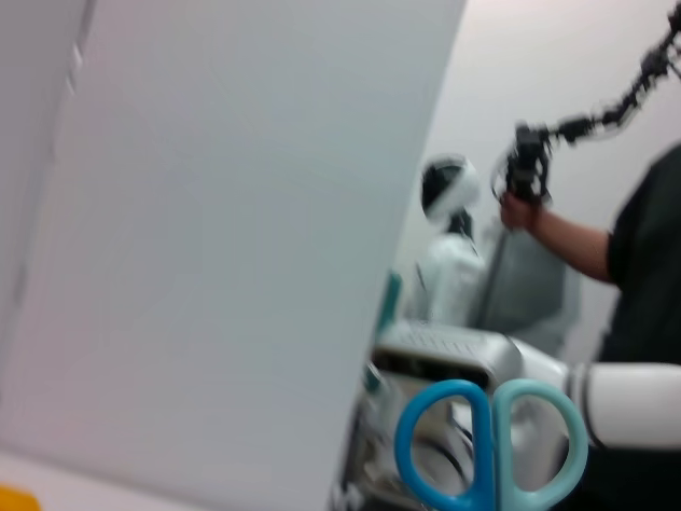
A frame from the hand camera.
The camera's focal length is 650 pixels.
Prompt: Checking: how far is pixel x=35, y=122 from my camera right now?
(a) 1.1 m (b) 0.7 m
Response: (b)

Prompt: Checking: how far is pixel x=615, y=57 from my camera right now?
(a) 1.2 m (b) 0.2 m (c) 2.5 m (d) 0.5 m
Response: (c)

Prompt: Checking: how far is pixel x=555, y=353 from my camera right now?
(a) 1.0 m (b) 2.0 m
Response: (b)

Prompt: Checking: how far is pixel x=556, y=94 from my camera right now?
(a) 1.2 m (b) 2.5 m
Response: (b)

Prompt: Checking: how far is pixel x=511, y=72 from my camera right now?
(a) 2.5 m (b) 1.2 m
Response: (a)

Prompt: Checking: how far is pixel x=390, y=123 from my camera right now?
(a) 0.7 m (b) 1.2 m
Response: (a)

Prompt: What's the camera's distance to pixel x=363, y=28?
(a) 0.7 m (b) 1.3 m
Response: (a)

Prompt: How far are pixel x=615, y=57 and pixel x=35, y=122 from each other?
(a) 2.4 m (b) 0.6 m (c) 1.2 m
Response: (a)

